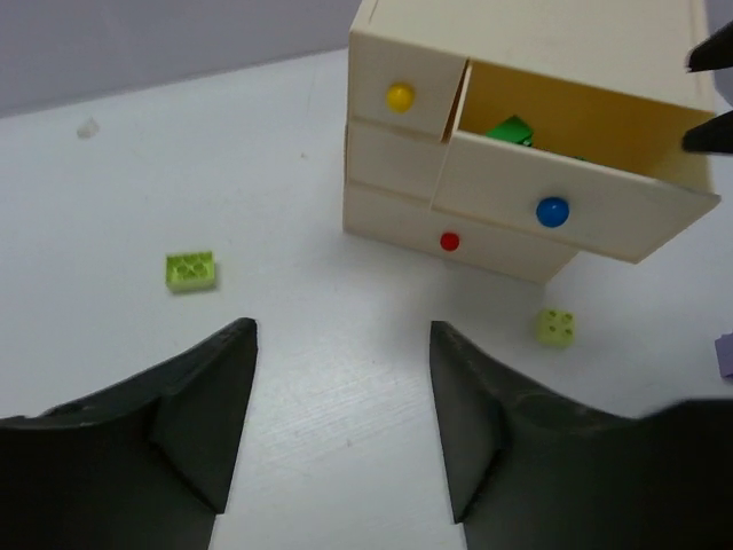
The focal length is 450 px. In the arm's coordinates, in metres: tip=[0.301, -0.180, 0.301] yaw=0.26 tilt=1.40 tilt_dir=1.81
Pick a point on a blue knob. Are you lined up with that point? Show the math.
Blue knob: pixel (553, 209)
Where the gripper would land if lowered vertically: (325, 454)
Gap right in the image ≈ 0.130 m
Gap up in the image ≈ 0.112 m
Image right, in the arm's axes = (cos(yaw), sin(yaw)) = (cos(0.26), sin(0.26)) = (0.966, 0.257)
Image up, in the arm's axes = (-sin(yaw), cos(yaw)) = (-0.257, 0.966)
Move = gap right · image right + gap up · image up = 0.130 · (0.966, 0.257) + 0.112 · (-0.257, 0.966) = (0.097, 0.142) m
Goal = tip + move = (0.301, -0.180) + (0.097, 0.142) = (0.398, -0.038) m
Length of the move = √(0.097² + 0.142²) = 0.172 m
Lined up (within 0.02 m)? 0.172 ≥ 0.02, so no
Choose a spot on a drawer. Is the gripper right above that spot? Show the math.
Drawer: pixel (639, 189)
Where the gripper would land if lowered vertically: (325, 454)
Gap right in the image ≈ 0.166 m
Gap up in the image ≈ 0.108 m
Image right, in the arm's axes = (cos(yaw), sin(yaw)) = (cos(0.26), sin(0.26)) = (0.966, 0.257)
Image up, in the arm's axes = (-sin(yaw), cos(yaw)) = (-0.257, 0.966)
Move = gap right · image right + gap up · image up = 0.166 · (0.966, 0.257) + 0.108 · (-0.257, 0.966) = (0.133, 0.147) m
Goal = tip + move = (0.301, -0.180) + (0.133, 0.147) = (0.434, -0.033) m
Length of the move = √(0.133² + 0.147²) = 0.198 m
Lined up (within 0.02 m)? 0.198 ≥ 0.02, so no
